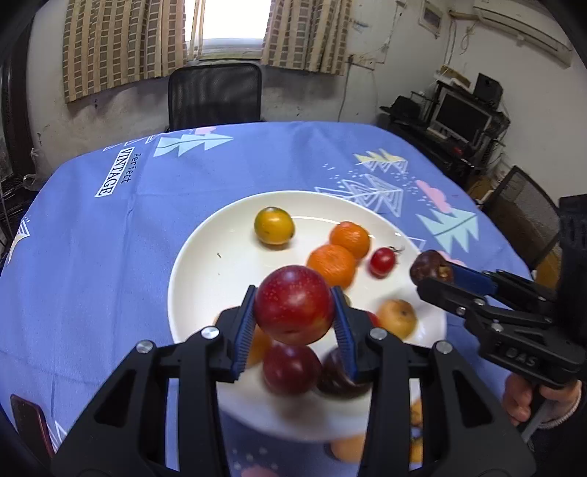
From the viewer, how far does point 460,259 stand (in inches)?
10.78

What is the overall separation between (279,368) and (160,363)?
0.081 metres

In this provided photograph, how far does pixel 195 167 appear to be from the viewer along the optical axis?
0.333 meters

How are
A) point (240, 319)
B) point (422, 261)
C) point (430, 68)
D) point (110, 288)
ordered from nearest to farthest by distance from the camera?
point (240, 319), point (422, 261), point (110, 288), point (430, 68)

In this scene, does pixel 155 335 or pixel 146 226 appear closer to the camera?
pixel 155 335

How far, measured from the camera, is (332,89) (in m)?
1.178

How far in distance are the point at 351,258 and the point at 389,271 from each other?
0.189 feet

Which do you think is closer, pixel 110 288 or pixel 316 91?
pixel 110 288

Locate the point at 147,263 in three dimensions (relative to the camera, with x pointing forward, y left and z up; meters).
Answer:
(0.202, 0.156, -0.033)

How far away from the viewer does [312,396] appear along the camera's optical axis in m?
0.137

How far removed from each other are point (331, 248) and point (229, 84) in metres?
0.961

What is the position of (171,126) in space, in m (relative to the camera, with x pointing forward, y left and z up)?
(0.820, 0.545, 0.479)

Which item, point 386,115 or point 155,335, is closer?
point 155,335

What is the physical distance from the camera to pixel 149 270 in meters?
0.197

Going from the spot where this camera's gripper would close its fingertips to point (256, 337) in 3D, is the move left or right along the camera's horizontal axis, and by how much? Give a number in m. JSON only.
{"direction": "left", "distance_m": 0.025}

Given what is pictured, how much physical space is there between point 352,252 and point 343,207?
0.076 metres

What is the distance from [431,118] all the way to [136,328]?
1.988 m

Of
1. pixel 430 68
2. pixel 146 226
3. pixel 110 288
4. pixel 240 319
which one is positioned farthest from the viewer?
pixel 430 68

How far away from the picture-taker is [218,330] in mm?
76

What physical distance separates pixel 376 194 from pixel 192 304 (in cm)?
30.9

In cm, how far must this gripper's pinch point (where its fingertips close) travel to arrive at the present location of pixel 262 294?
3.7

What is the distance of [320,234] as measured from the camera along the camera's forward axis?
0.853 feet

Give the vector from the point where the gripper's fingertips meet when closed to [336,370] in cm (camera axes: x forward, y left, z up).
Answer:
(0.4, -3.0, -6.1)

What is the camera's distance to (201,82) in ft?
2.488

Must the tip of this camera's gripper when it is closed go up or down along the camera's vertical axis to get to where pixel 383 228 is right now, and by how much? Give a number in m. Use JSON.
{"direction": "up", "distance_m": 0.040}

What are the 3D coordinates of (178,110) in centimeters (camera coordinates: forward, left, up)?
(79.2, 50.7, 53.9)

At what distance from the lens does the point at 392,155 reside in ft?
1.488
